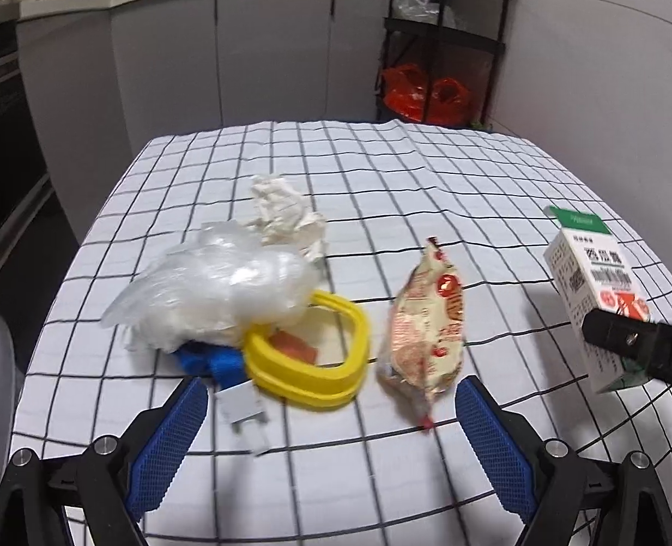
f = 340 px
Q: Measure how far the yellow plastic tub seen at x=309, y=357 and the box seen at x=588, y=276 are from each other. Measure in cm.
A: 16.0
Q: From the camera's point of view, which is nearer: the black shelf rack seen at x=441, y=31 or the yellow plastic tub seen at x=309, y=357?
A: yellow plastic tub
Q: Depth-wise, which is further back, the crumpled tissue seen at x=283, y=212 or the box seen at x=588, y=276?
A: crumpled tissue
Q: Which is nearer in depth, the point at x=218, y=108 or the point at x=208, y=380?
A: point at x=208, y=380
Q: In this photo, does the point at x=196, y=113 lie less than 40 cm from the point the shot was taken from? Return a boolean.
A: False
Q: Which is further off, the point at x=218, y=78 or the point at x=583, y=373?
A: point at x=218, y=78
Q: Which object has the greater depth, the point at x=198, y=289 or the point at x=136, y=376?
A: point at x=136, y=376
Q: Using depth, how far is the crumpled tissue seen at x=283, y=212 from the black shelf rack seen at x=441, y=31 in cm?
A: 68.4
